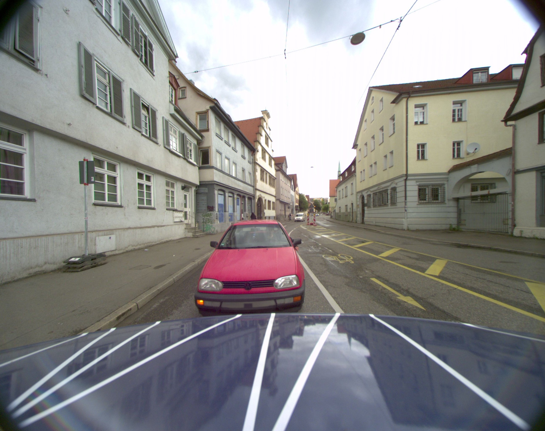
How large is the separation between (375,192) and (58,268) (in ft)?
77.7

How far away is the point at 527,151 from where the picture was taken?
9953 mm

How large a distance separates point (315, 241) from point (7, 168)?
448 inches

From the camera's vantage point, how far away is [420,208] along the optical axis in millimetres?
15405

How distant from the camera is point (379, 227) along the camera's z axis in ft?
62.2

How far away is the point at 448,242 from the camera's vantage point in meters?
10.3

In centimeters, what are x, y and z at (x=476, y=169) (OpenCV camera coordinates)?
(1351, -319, 1276)

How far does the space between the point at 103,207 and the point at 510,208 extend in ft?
64.7

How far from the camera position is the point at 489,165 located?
12036mm

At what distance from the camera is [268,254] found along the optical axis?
353 centimetres

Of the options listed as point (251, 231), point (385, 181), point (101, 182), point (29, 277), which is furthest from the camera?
point (385, 181)

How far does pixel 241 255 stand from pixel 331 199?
59.5 metres

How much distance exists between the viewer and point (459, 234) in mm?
12989

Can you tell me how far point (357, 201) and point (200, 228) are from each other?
22.3 m

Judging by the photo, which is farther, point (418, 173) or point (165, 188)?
point (418, 173)

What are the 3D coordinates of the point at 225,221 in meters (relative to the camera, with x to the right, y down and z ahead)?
(-4.04, 0.36, 16.08)

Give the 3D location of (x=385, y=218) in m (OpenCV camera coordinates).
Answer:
(11.05, 0.06, 18.81)

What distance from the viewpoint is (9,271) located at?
411cm

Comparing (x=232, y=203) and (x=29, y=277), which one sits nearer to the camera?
(x=29, y=277)

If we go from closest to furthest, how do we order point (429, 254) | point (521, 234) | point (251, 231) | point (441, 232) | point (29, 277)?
point (251, 231) → point (29, 277) → point (429, 254) → point (521, 234) → point (441, 232)

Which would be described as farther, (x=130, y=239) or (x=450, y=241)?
(x=450, y=241)

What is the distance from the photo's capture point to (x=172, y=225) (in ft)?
35.0

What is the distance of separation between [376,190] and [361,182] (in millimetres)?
4819
